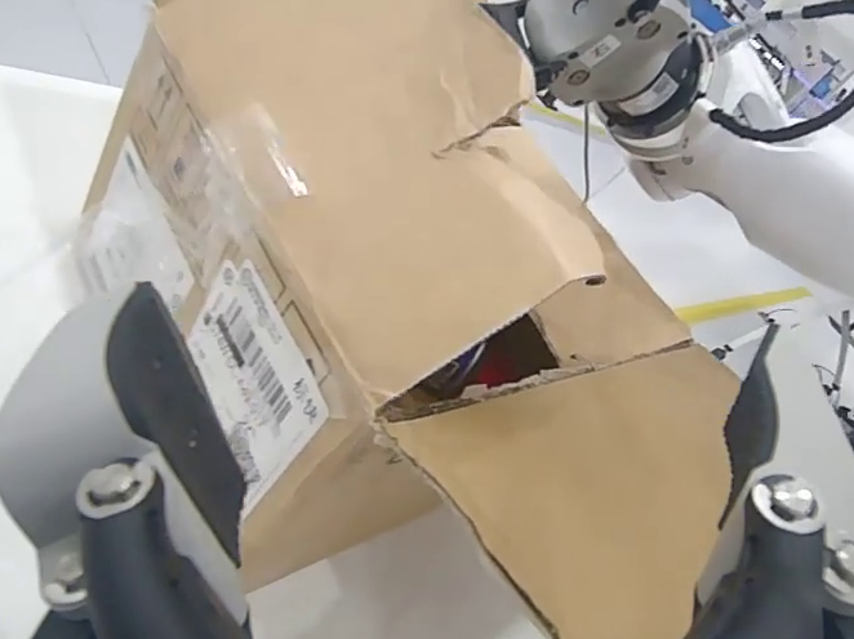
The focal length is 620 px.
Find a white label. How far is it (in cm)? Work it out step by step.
Position in the image: (258, 379)
Edges: (222, 269), (288, 466)
Apparent span = sqrt((288 - 222)^2 + (466 - 269)^2) = 208 px
Real span: about 8.4 cm
Depth = focal length * real span / apparent span = 620 * 8.4 / 208 = 25.0 cm
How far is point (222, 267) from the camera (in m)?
0.251
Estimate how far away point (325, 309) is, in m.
0.219
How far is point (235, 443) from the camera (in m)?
0.252
